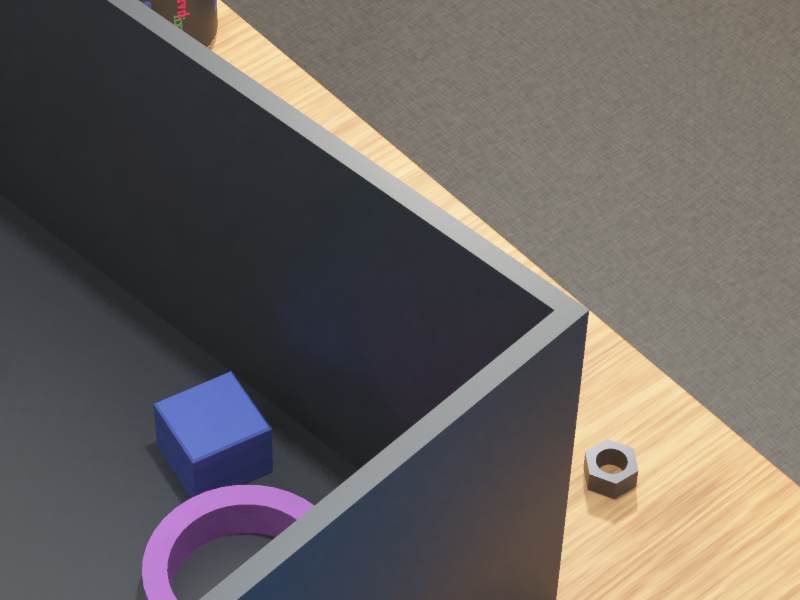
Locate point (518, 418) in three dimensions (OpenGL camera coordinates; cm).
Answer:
(5.2, -5.2, -105.4)

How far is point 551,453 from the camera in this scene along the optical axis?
110.3 centimetres

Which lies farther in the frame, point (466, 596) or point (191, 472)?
point (191, 472)

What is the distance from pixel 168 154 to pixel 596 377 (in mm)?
267

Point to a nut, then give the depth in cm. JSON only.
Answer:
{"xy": [615, 458], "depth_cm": 126.6}

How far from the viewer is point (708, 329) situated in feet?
8.532

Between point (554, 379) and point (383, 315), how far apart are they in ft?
0.408

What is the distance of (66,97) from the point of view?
126.5cm

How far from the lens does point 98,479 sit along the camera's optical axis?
1.254 metres

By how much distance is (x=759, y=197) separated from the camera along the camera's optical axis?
107.67 inches

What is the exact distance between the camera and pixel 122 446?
1269 mm

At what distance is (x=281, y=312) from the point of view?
1.227 metres

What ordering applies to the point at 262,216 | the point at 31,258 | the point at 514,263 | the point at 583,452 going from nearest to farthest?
the point at 514,263
the point at 262,216
the point at 583,452
the point at 31,258

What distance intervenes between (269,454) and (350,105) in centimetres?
160.6

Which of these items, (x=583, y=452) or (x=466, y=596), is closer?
(x=466, y=596)

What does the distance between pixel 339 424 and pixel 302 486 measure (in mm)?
38

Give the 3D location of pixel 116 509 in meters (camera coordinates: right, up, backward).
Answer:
(-0.146, -0.108, -1.242)

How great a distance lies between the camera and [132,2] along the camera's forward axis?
117.7 centimetres
